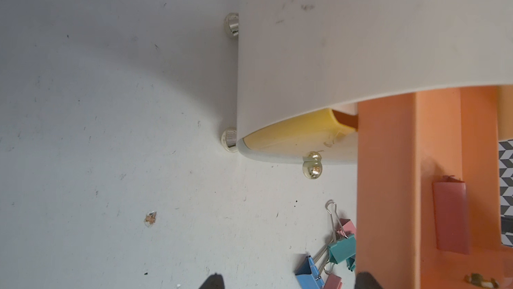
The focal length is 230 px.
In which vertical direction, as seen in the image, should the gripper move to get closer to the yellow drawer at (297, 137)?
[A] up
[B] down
[A] up
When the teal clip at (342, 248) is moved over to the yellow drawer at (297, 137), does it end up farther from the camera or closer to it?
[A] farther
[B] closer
[B] closer
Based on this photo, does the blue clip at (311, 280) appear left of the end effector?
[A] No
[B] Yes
[A] No
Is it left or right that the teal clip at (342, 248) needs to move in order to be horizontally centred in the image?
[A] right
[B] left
[B] left
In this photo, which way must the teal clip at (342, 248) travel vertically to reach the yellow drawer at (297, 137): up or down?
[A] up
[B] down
[A] up
